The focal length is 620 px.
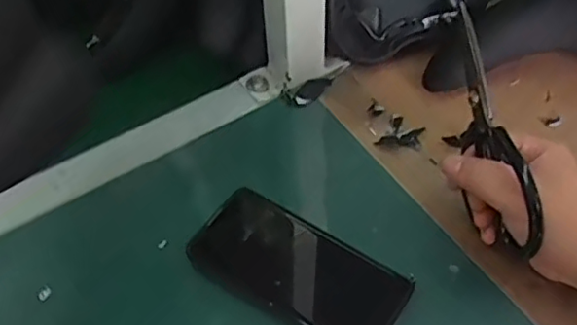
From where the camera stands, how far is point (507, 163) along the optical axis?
1.360ft

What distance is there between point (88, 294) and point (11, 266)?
0.220 ft

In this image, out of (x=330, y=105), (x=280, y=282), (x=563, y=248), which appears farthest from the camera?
(x=330, y=105)

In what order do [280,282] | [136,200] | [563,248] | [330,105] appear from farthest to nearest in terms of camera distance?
[330,105] → [136,200] → [280,282] → [563,248]

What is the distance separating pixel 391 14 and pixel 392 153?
0.151 meters

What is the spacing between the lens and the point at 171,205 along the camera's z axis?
521 millimetres

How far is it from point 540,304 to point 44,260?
384mm

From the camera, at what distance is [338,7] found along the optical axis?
566mm

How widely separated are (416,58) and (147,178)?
0.934ft

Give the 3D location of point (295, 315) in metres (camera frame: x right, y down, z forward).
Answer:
(0.005, 0.112, 0.450)

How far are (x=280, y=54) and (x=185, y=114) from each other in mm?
104

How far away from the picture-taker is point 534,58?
58.3 cm

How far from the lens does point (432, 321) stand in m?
0.449

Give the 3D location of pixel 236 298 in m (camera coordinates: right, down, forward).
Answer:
(-0.038, 0.101, 0.462)

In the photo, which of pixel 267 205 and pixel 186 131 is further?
pixel 186 131

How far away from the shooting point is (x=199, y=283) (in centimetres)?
47.3

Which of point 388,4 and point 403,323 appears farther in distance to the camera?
point 388,4

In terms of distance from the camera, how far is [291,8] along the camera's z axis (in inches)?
20.57

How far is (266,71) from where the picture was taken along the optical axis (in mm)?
608

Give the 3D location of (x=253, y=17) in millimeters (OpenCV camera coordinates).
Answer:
(-31, -131, 572)

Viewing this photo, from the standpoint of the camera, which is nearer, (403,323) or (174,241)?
(403,323)

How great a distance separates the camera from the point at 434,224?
1.628 feet

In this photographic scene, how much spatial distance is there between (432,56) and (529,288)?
0.812 feet
